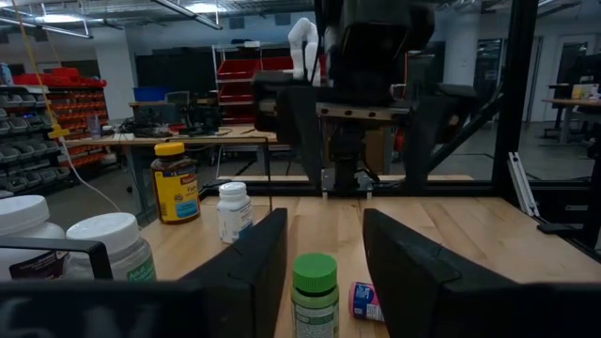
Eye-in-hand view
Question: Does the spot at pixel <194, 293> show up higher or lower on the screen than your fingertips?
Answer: lower

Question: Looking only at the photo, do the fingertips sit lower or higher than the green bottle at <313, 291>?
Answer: higher

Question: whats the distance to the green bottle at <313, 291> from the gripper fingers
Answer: about 19.2 cm

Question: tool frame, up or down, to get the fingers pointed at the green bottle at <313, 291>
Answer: down

